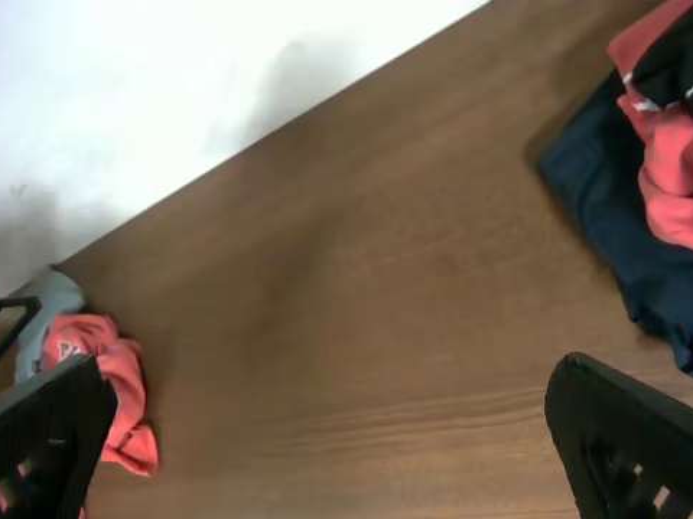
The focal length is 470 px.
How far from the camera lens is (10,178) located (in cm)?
62.8

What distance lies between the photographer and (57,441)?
0.264 ft

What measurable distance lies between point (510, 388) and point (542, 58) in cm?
32.0

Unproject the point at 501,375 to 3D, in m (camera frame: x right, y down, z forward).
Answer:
(0.139, 0.104, 0.425)

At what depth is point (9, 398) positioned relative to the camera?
70 mm

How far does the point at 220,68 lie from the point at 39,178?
1.078ft

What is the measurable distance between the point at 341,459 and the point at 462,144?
0.352 metres

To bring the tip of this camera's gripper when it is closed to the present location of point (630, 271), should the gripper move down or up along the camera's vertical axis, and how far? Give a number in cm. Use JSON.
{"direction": "up", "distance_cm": 2.5}

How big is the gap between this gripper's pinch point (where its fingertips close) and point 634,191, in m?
0.354

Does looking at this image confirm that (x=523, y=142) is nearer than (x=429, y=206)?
Yes

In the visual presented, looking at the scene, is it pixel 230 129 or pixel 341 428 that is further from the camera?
pixel 230 129

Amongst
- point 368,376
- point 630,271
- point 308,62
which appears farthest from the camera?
point 308,62

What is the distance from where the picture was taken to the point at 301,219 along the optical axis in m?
0.586

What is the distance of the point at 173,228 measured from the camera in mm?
719

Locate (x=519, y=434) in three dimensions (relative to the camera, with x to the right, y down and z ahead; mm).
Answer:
(148, 151, 407)

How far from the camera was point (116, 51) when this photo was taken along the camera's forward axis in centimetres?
47.3

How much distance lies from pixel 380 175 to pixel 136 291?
1.479 ft

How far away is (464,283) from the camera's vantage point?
460 millimetres

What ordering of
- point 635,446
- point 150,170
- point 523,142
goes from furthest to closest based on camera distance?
point 150,170
point 523,142
point 635,446

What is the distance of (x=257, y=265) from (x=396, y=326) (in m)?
0.215

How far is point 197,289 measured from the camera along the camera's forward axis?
66.2cm

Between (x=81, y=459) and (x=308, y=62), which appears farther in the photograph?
(x=308, y=62)

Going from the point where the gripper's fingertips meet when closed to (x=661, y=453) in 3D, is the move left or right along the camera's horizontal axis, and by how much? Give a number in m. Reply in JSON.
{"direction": "right", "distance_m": 0.049}

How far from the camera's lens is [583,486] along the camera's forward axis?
87 millimetres

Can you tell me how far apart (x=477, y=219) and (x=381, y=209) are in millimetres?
109

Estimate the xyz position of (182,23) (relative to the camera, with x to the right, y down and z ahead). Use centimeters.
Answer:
(-16.4, -23.6, 45.9)

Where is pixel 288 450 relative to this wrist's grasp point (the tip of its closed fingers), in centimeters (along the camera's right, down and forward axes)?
(-6.2, 18.1, 43.1)
